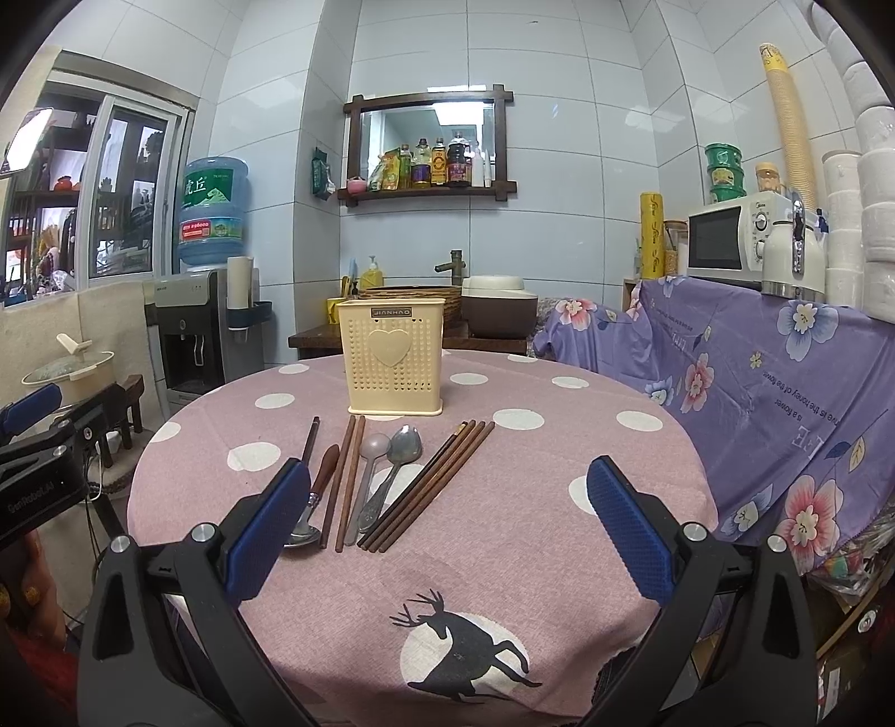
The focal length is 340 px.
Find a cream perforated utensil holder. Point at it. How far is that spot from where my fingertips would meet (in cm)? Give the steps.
Where the fingertips would meet: at (450, 456), depth ≈ 12.9 cm
Cream perforated utensil holder: at (392, 336), depth ≈ 44.1 cm
Forward = object depth − fingertip depth = 44.1 − 12.9 = 31.2 cm
Right of the fingertips ≈ -7.2 cm
Down from the fingertips ≈ -6.8 cm
Distance = √(forward² + right² + down²) = √(31.2² + (-7.2)² + (-6.8)²) = 32.7 cm
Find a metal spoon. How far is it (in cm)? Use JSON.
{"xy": [405, 450], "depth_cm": 34.9}
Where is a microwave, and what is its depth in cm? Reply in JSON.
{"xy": [728, 233], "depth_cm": 70.2}
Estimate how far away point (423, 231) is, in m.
1.413
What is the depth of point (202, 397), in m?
0.505
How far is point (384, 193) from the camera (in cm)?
131.2
